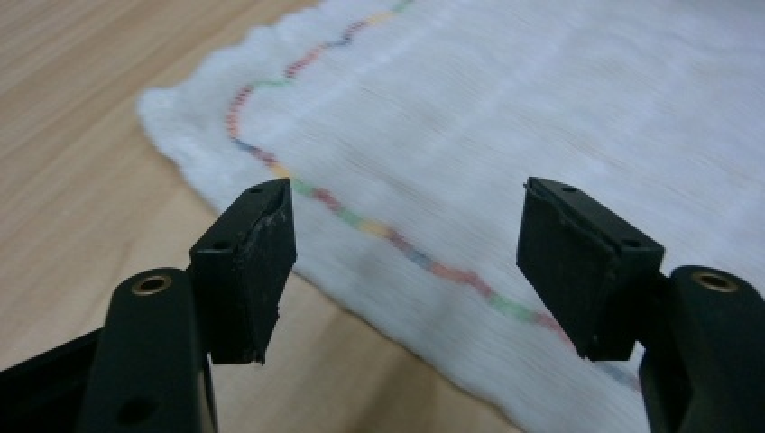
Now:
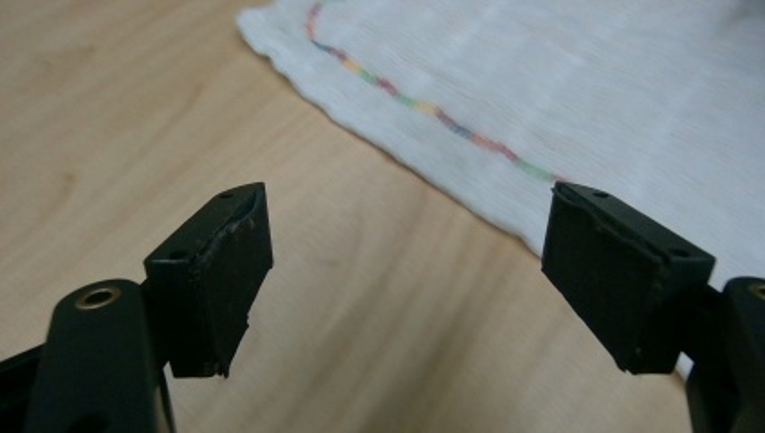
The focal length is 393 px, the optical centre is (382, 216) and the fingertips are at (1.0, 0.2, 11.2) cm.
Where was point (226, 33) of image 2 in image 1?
[125, 132]
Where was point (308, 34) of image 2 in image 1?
[229, 130]
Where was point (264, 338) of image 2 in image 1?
out of view
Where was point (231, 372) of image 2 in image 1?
out of view
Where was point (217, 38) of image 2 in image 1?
[111, 135]
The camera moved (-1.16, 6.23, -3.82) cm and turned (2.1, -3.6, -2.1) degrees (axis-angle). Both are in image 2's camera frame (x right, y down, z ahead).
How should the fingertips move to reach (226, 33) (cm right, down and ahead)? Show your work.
Same point in image 1: (125, 132)
Lens distortion: small
Corrected for the turn = (125, 132) rotated by (-2.1, 3.6, 2.1) degrees = (163, 141)
Parallax in y = 141 − 33 = 108 px
Pixels from centre = 141 − 216 = -75 px
Depth = (focal length × move down − pixels from centre × move ahead) / parallax = (393 × 6.23 − (-75) × (-3.82)) / 108 = (2448.39 − 286.5) / 108 = 2161.89 / 108 = 20.0 cm
Right of the camera = (x − centre x) × depth / focal length = (226 − 382) × 20.0 / 393 = -7.9 cm
Down from the camera = (y − centre y) × depth / focal length = (33 − 216) × 20.0 / 393 = -9.3 cm
Offset = (right, down, depth) − fingertips = (-7.9, -9.3, 20.0) − (1.0, 0.2, 11.2) = (-8.9, -9.5, 8.8) cm
Is that point where the fingertips would close? no
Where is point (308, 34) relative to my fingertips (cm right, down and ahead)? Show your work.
Same point in image 1: (229, 130)
Lens distortion: small
Corrected for the turn = (229, 130) rotated by (-2.1, 3.6, 2.1) degrees = (261, 142)
Parallax in y = 142 − 34 = 108 px
Pixels from centre = 142 − 216 = -74 px
Depth = (focal length × move down − pixels from centre × move ahead) / parallax = (393 × 6.23 − (-74) × (-3.82)) / 108 = (2448.39 − 282.68) / 108 = 2165.71 / 108 = 20.1 cm
Right of the camera = (x − centre x) × depth / focal length = (308 − 382) × 20.1 / 393 = -3.8 cm
Down from the camera = (y − centre y) × depth / focal length = (34 − 216) × 20.1 / 393 = -9.3 cm
Offset = (right, down, depth) − fingertips = (-3.8, -9.3, 20.1) − (1.0, 0.2, 11.2) = (-4.8, -9.5, 8.9) cm
Is that point where the fingertips would close? no
